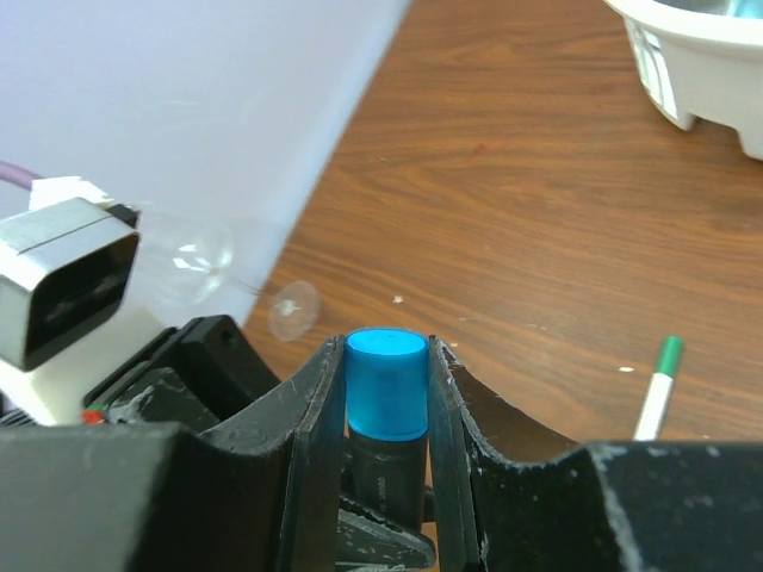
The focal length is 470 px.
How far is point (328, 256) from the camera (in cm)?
59.2
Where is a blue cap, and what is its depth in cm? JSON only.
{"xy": [385, 358], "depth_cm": 13.5}
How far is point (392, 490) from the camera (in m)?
0.165
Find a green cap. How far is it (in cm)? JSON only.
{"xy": [669, 358], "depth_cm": 34.1}
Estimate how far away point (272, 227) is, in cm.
65.5
